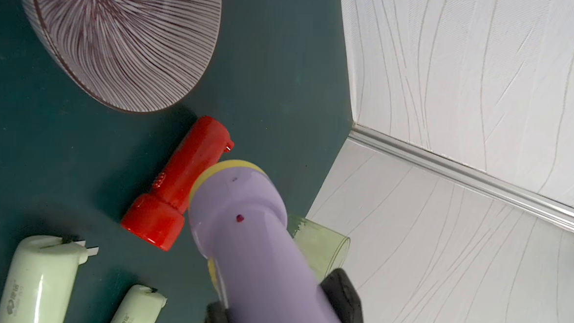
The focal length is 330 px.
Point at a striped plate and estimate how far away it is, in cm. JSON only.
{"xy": [120, 13], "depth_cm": 20.6}
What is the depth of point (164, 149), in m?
0.298
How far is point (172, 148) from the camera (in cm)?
30.7
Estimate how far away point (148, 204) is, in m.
0.277
